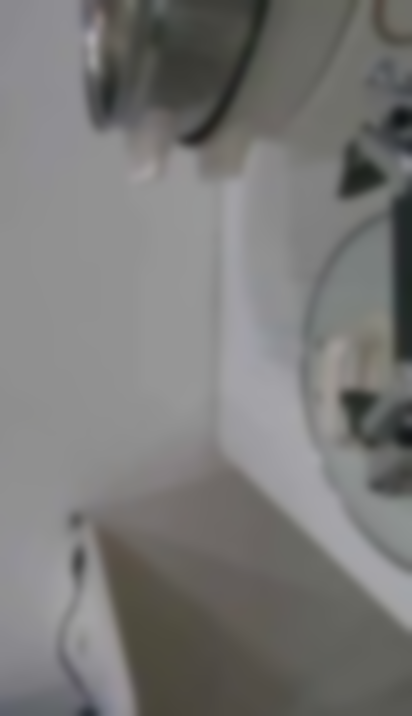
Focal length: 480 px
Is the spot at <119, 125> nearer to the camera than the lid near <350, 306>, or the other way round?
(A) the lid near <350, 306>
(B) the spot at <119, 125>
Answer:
B
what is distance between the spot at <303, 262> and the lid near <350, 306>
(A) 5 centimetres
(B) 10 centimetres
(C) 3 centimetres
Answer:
B
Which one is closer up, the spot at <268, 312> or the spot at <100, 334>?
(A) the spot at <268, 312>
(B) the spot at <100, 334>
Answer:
A
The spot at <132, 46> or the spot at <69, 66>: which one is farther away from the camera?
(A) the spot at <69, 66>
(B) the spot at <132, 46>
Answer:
A
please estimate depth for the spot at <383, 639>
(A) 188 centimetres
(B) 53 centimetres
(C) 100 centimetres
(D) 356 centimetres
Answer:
C
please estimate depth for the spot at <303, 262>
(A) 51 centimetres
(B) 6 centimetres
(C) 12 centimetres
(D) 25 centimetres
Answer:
A
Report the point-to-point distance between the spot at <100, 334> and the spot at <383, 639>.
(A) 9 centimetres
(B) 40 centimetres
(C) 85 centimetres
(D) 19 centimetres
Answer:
C
